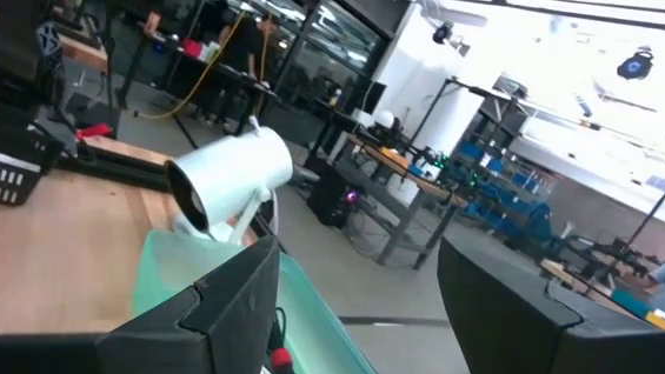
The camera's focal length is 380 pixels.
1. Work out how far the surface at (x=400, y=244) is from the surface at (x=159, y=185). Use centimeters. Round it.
303
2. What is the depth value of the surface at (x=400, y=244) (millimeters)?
3469
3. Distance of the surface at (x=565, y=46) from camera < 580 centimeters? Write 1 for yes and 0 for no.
1
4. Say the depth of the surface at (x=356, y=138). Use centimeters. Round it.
371
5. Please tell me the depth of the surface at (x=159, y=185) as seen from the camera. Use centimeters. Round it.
63
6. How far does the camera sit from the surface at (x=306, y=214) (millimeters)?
3564
